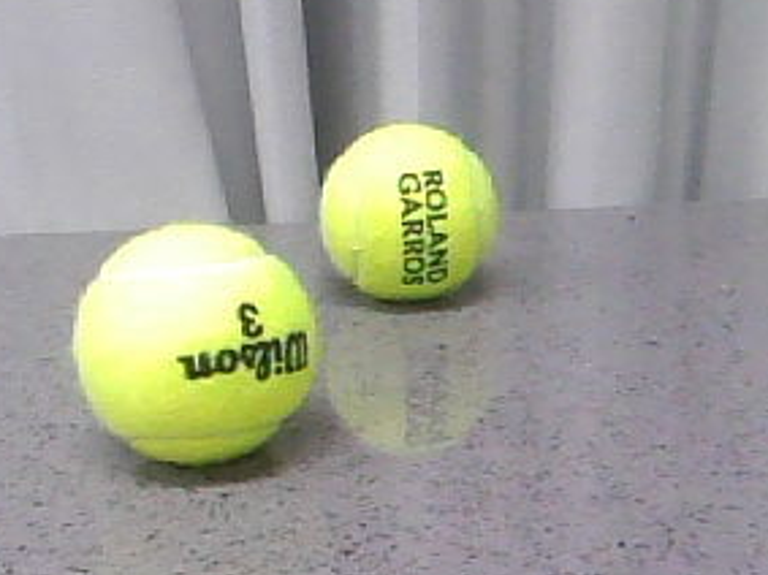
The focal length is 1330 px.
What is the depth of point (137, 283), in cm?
35.3
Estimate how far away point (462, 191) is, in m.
0.491
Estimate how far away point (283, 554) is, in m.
0.331
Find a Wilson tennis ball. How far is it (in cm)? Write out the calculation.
Position in the image: (194, 318)
Edge pixels: (74, 343), (316, 343)
Span in the image = 316 - 74 = 242 px
Actual span ≈ 6.6 cm
Depth = focal length · actual span / span in the image = 1330 · 6.6 / 242 = 36.3 cm
